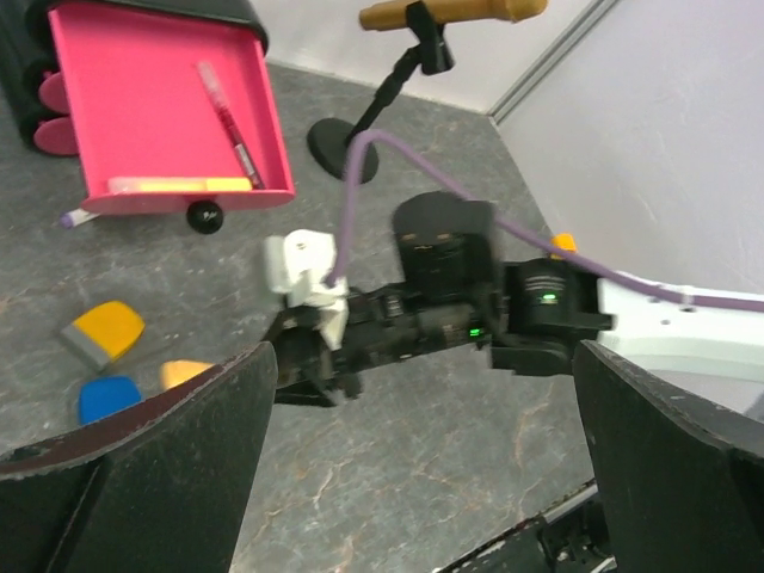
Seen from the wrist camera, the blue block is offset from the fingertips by 25.1 cm to the left.
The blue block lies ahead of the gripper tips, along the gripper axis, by 11.5 cm.
